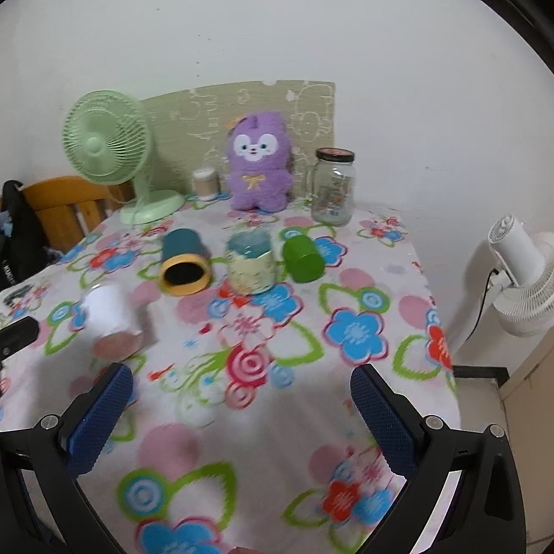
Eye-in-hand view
If a vertical line swept across the image from right to left, which would it hit last: the blurred white plastic cup located at x=108, y=318 or the green cup located at x=302, y=260?
Answer:
The blurred white plastic cup
If this photo is mirrored horizontally, which side of the green cup located at x=302, y=260 will the blurred white plastic cup located at x=108, y=318 be on, left or right?
Answer:
Right
